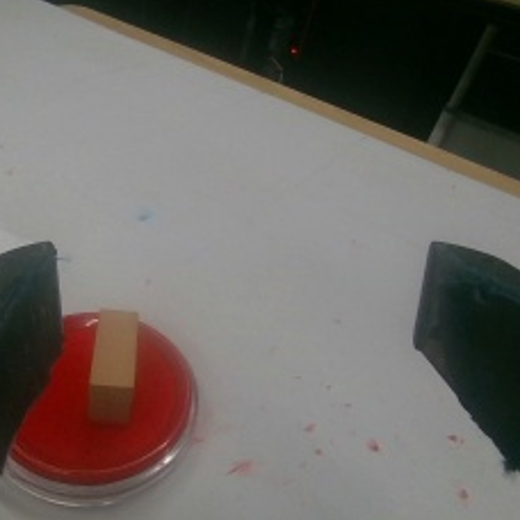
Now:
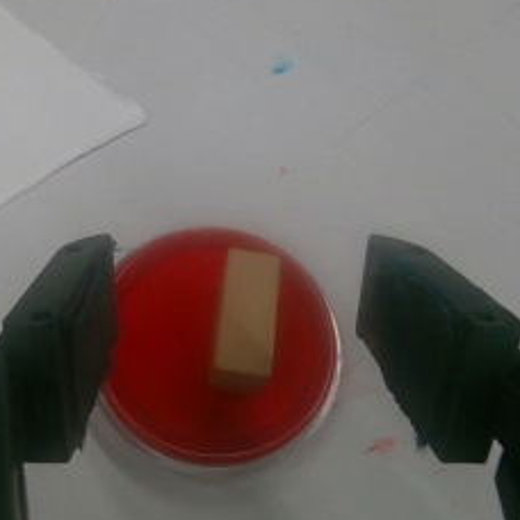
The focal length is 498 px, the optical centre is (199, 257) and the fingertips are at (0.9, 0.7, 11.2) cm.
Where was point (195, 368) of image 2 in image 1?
[76, 410]
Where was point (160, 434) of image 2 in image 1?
[51, 461]
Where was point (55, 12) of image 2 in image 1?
out of view
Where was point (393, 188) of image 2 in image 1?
[232, 288]
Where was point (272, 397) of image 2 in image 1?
[142, 427]
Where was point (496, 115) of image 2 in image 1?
[302, 240]
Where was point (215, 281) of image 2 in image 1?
[91, 341]
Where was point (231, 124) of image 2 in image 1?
[106, 252]
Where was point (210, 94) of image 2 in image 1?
[90, 234]
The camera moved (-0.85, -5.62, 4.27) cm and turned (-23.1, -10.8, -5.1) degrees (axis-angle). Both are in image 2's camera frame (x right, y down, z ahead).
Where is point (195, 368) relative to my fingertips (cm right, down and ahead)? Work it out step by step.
Match in image 1: (76, 410)
Lens distortion: small
Without the rotation = (76, 410) rotated by (23.1, 10.8, 5.1) degrees = (172, 196)
Shift in y = 196 - 368 = -172 px
Pixels from centre = 196 - 257 = -61 px
Depth = (focal length * move down - pixels from centre * move ahead) / shift = (498 * (-5.62) - (-61) * 4.27) / (-172) = (-2798.76 - (-260.47)) / (-172) = -2538.29 / (-172) = 14.8 cm
Right of the camera = (x - centre x) * depth / focal length = (195 - 199) * 14.8 / 498 = -0.1 cm
Down from the camera = (y - centre y) * depth / focal length = (368 - 257) * 14.8 / 498 = 3.3 cm
From the fingertips = (right, down, depth) - fingertips = (-0.1, 3.3, 14.8) - (0.9, 0.7, 11.2) = (-1.0, 2.6, 3.6) cm
Between the fingers? no
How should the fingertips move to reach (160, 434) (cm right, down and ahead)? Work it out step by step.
Match in image 1: (51, 461)
Lens distortion: small
Without the rotation = (51, 461) rotated by (23.1, 10.8, 5.1) degrees = (149, 238)
Shift in y = 238 - 434 = -196 px
Pixels from centre = 238 - 257 = -19 px
Depth = (focal length * move down - pixels from centre * move ahead) / shift = (498 * (-5.62) - (-19) * 4.27) / (-196) = (-2798.76 - (-81.13)) / (-196) = -2717.63 / (-196) = 13.9 cm
Right of the camera = (x - centre x) * depth / focal length = (160 - 199) * 13.9 / 498 = -1.1 cm
Down from the camera = (y - centre y) * depth / focal length = (434 - 257) * 13.9 / 498 = 4.9 cm
From the fingertips = (right, down, depth) - fingertips = (-1.1, 4.9, 13.9) - (0.9, 0.7, 11.2) = (-2.0, 4.2, 2.7) cm
Between the fingers? no
